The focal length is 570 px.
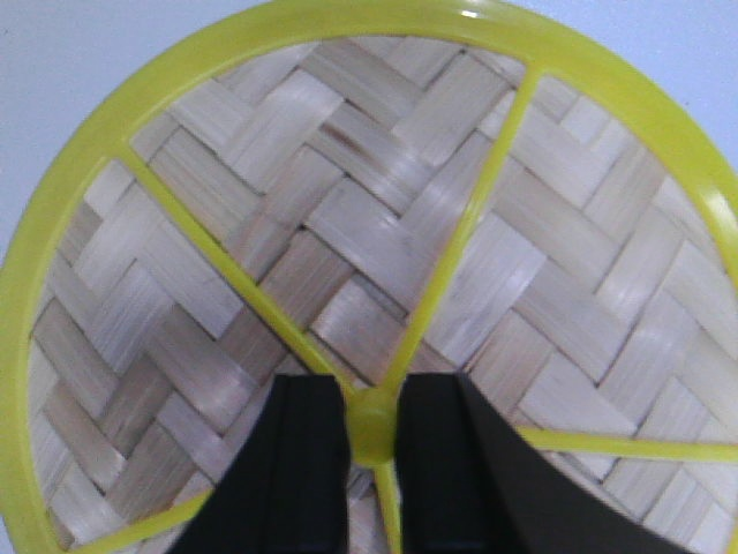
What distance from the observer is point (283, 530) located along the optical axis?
2.96 inches

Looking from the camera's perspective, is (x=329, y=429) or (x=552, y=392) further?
(x=552, y=392)

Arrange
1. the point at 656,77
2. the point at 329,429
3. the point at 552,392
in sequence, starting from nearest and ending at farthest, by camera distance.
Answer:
the point at 329,429
the point at 552,392
the point at 656,77

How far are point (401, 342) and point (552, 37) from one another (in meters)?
0.089

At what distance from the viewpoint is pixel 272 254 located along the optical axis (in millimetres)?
140

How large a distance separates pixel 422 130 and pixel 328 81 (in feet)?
0.093

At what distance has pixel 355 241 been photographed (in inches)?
5.47

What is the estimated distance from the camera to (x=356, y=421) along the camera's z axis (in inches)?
4.57

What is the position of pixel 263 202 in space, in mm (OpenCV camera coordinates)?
(-26, -15, 142)

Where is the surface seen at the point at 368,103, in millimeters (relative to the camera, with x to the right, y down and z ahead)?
(1, -41, 147)

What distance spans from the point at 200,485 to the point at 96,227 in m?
0.070

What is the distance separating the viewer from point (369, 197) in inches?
5.55

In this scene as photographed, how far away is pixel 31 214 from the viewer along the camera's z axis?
151 millimetres

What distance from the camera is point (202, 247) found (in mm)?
141

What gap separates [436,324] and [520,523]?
0.223ft

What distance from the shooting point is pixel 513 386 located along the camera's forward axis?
0.136 meters

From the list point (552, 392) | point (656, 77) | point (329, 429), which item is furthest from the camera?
point (656, 77)

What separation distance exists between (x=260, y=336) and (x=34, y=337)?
0.204 feet

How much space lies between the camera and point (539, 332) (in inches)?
5.43

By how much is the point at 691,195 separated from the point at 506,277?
0.056 m

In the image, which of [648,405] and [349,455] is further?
[648,405]

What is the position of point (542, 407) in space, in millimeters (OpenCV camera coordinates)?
(42, 34, 135)
